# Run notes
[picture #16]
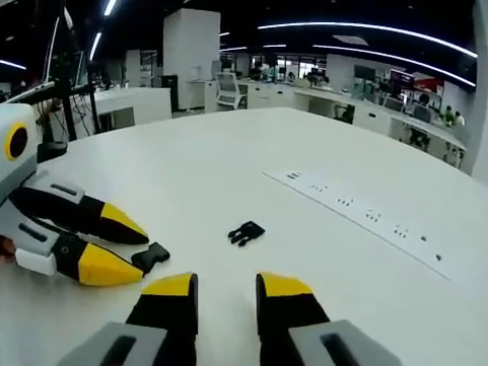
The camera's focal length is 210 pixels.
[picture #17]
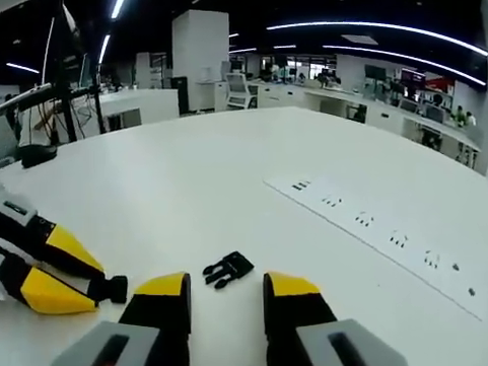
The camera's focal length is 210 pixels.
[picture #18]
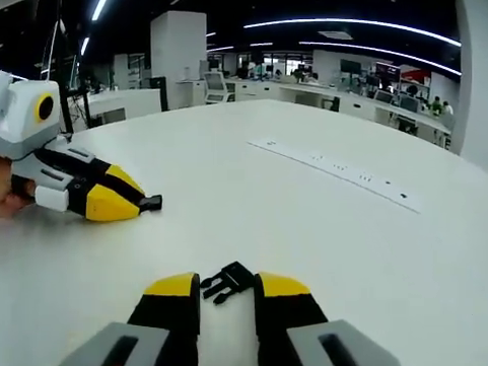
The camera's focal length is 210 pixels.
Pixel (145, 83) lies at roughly 424.7 centimetres from the camera.
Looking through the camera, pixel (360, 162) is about 30.8 centimetres away.
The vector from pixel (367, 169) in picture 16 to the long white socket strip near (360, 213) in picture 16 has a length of 15.7 centimetres.
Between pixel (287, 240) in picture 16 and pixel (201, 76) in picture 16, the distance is 477.5 centimetres.
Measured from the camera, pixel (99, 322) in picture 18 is 8.7 centimetres away.
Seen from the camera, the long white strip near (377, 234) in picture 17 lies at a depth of 16.7 centimetres.
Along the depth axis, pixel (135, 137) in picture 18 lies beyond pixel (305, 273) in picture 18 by 26.1 centimetres.
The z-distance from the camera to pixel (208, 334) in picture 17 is 9.6 centimetres.
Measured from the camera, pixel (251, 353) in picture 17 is 8.7 centimetres away.
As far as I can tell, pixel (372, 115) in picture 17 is 170.3 centimetres from the camera.
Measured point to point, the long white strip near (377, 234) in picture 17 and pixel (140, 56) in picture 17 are 607.3 centimetres apart.
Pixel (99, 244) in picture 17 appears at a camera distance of 14.7 centimetres.
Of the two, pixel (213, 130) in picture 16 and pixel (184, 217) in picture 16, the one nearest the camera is pixel (184, 217) in picture 16.
